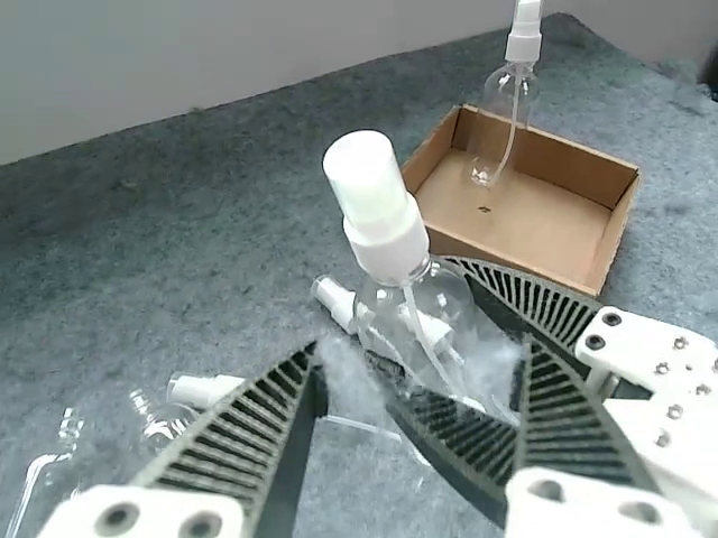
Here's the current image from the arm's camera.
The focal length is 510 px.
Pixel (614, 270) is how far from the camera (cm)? about 37 centimeters
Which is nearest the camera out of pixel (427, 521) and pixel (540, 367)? pixel (540, 367)
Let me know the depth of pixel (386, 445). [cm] about 28 centimeters
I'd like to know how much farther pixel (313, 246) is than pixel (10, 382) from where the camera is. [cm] about 8 centimeters
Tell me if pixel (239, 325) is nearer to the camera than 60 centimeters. yep
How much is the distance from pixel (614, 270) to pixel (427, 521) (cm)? about 23 centimeters
